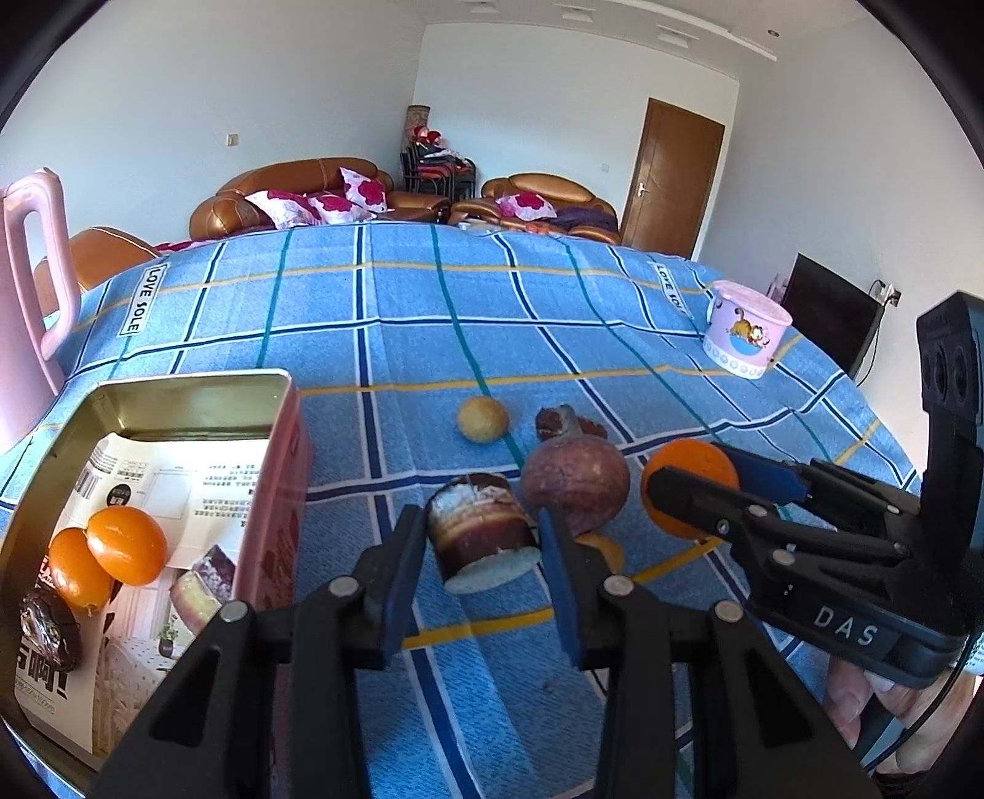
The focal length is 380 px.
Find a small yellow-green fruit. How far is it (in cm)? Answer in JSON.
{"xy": [483, 417], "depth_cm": 20.1}
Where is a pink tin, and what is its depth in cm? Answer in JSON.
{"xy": [746, 326], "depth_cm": 31.3}
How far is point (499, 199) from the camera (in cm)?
303.4
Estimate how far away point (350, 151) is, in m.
2.66
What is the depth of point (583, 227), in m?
2.89
